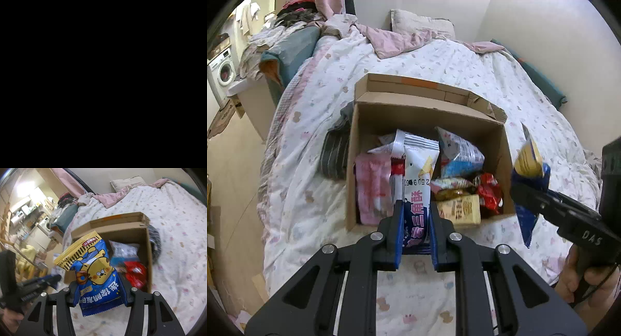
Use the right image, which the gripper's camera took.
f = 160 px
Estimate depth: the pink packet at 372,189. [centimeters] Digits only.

22.4

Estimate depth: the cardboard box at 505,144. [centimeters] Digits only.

27.5

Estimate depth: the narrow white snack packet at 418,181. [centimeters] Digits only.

11.6

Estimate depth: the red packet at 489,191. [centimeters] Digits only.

26.1

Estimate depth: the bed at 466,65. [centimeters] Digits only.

67.0

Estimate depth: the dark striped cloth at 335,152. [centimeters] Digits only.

27.1

